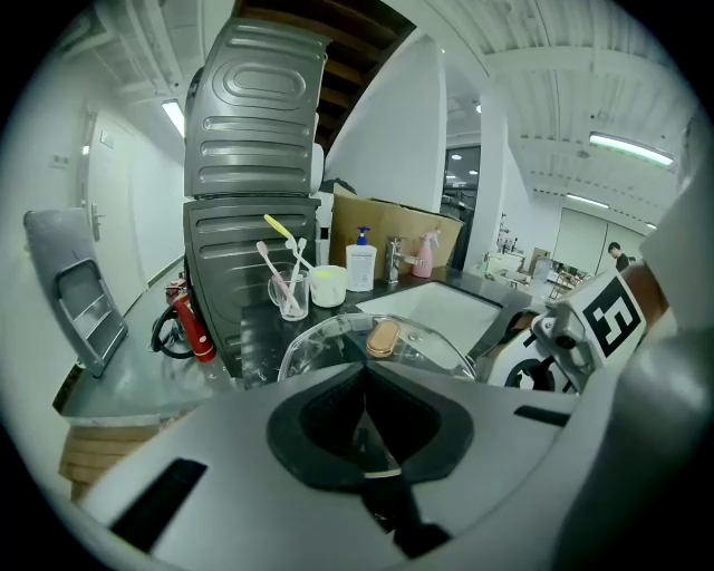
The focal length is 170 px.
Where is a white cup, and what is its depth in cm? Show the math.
Pixel: (328, 280)
Edges: (310, 286), (346, 286)
Size in the image = 346 - 310 = 36 px
Actual size ≈ 9.0 cm
Distance = focal length × actual size / size in the image = 170 × 9.0 / 36 = 42.5 cm
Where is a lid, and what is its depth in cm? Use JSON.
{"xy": [350, 338], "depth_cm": 32.2}
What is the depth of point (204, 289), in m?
0.516
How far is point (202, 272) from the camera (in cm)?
49.4
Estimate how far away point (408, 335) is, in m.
0.339
